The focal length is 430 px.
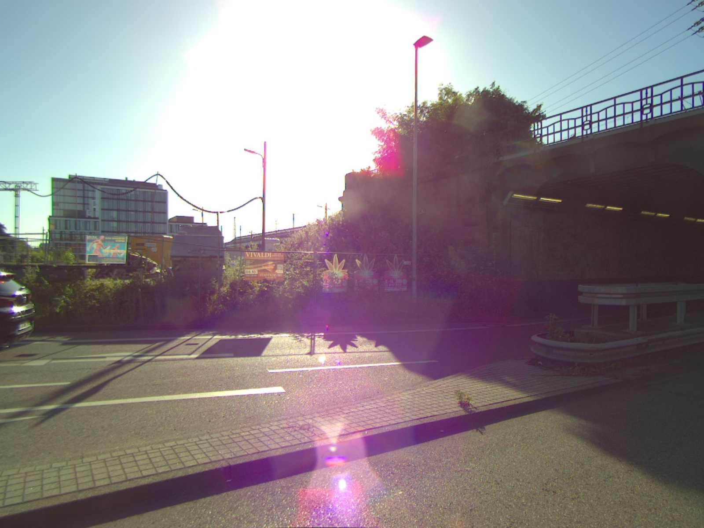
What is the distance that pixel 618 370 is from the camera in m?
6.91

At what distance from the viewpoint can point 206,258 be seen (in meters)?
14.3

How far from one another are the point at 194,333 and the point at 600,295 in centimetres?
823

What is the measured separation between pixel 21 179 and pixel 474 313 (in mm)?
27353

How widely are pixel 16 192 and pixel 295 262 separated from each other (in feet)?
68.0

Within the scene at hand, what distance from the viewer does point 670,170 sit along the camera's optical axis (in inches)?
569

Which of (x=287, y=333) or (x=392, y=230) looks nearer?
(x=287, y=333)

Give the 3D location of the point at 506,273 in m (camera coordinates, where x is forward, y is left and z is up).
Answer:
(16.56, -5.75, -0.33)

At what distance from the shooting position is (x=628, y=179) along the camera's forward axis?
15.4 m

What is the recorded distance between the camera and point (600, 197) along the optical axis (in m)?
19.6

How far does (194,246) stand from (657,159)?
46.6 ft

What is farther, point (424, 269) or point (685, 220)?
point (685, 220)

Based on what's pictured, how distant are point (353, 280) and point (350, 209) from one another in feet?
27.6

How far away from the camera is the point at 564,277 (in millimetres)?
18579

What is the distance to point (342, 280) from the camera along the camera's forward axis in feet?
45.6

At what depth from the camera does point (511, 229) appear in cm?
1675

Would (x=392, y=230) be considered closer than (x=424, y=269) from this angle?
No

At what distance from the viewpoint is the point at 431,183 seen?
18865 mm

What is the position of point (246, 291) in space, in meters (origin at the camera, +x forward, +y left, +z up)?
(12.36, 3.07, -0.76)

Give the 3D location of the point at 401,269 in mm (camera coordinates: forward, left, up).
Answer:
(14943, -1680, -189)

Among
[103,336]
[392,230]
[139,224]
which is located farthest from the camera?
[139,224]

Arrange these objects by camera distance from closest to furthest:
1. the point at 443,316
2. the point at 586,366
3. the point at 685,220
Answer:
the point at 586,366 < the point at 443,316 < the point at 685,220

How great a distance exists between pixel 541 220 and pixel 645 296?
10166mm
